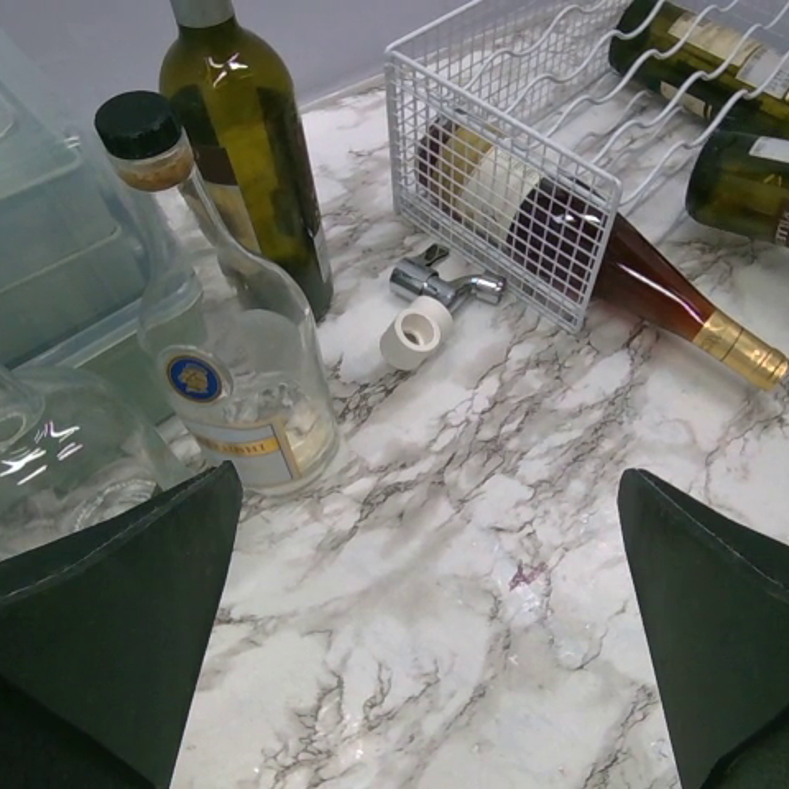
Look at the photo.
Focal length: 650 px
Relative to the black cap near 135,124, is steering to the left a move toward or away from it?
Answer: toward
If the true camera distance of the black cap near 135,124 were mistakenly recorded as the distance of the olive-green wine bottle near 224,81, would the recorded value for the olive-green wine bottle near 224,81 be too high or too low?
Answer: too low
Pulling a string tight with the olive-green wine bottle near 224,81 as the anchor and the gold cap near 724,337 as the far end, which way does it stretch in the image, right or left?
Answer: right
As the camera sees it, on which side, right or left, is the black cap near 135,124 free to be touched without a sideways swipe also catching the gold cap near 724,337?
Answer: left
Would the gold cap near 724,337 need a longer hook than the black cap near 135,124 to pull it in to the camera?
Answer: yes
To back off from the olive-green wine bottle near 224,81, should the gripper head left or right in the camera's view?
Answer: right
